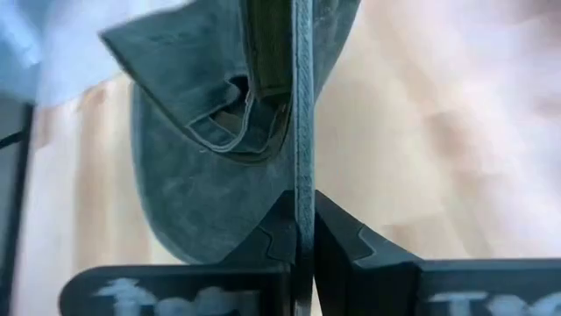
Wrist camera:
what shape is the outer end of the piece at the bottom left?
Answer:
it's rounded at the corner.
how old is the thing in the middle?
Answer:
i can't tell its age from a photo.
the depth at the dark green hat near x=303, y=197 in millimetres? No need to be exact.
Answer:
Maybe 82 millimetres.
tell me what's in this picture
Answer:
a dark greenish fabric item that looks like a hat is up close in front of a black gripper, with a blurry light wood-like surface behind it.
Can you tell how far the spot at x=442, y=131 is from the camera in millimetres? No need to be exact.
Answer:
Depth: 198 millimetres.
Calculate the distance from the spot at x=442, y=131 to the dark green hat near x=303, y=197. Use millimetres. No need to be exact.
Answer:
161 millimetres
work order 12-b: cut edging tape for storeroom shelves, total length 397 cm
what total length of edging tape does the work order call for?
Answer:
it calls for 397 cm of edging tape.
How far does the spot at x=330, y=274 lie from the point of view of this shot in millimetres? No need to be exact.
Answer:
77 millimetres from the camera.
